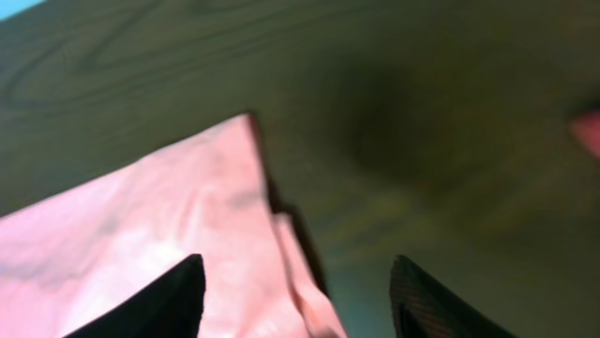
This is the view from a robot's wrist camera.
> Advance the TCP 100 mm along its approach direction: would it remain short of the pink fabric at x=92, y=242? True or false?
True
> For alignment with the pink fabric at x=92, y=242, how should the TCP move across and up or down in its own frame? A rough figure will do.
You'd move 18 cm left and 10 cm down.
